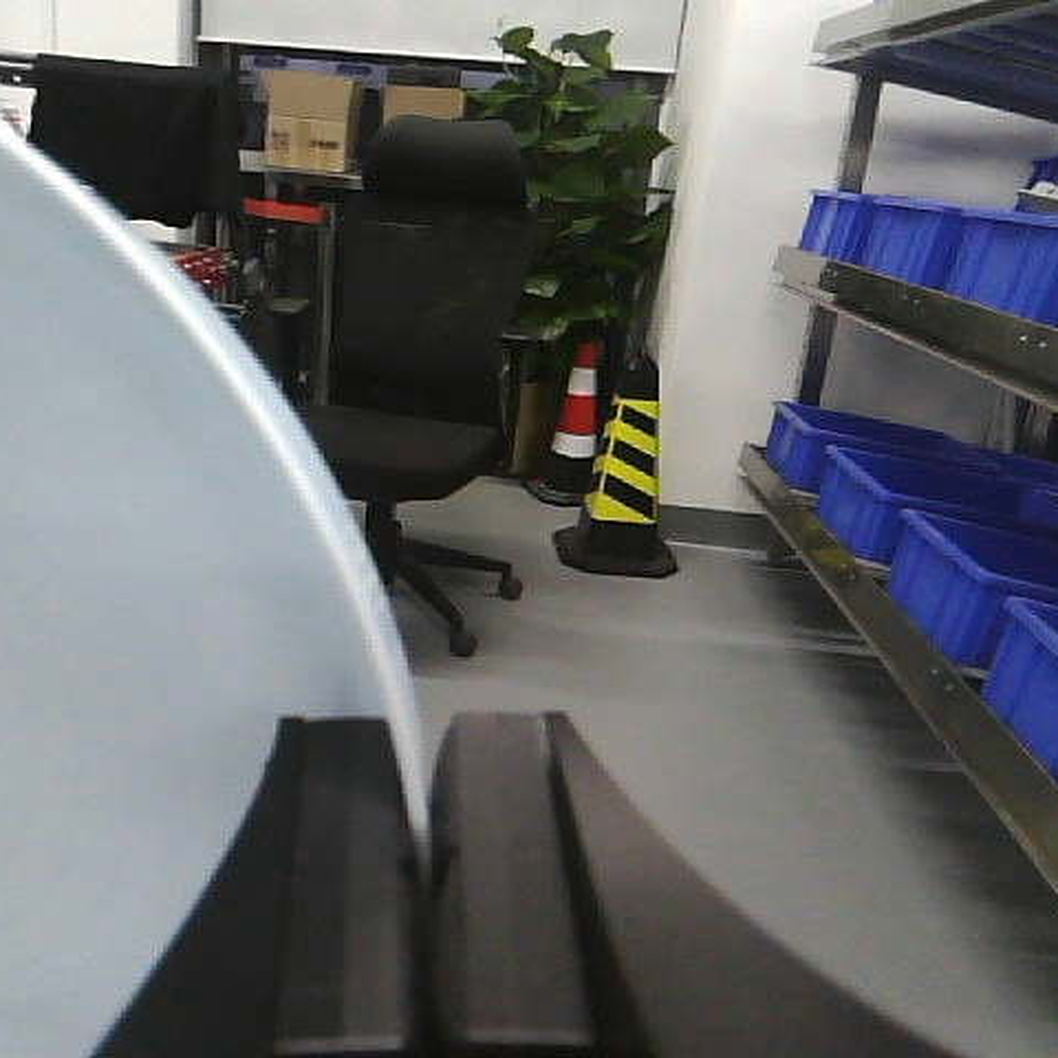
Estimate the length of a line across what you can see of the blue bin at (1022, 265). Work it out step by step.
Real span ≈ 15.1 cm
Edge pixels: (1010, 312), (1037, 214)
Apparent span = √((1037 - 1010)² + (312 - 214)²) = 102 px
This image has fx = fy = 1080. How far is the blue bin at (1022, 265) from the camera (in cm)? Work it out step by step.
Depth = focal length · real span / apparent span = 1080 · 15.1 / 102 = 159.9 cm
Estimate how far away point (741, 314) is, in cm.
309.9
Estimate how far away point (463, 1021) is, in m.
0.074
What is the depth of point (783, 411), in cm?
289.7
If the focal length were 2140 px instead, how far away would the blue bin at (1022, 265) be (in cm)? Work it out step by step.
Depth = focal length · real span / apparent span = 2140 · 15.1 / 102 = 316.8 cm
